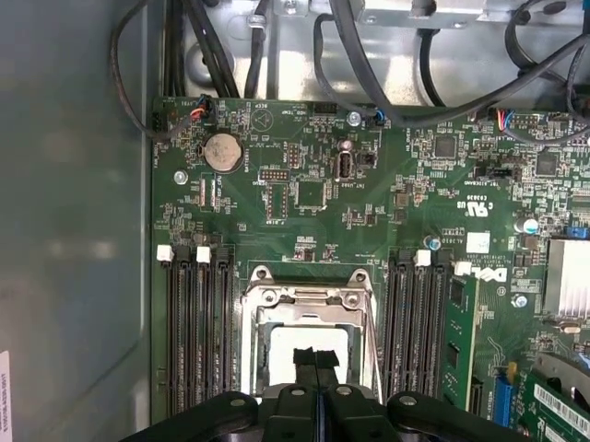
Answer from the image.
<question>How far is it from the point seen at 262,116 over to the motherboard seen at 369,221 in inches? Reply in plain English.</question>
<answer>Measured in 3D, the distance from the point seen at 262,116 to the motherboard seen at 369,221 is 3.3 inches.</answer>
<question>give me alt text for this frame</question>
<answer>Black robot gripper above a Dell motherboard inside an open computer case.</answer>
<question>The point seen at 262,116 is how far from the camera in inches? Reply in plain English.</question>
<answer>Measured from the camera, the point seen at 262,116 is 8.0 inches away.</answer>
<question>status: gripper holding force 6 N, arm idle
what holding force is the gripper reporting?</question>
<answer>The gripper is reporting a holding force of 6 N.</answer>
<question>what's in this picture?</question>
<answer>A gripper is reaching over the processor socket of a circuit board in an open metal case, with memory slots on both sides and black cables along the top.</answer>
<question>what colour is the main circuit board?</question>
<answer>Green</answer>
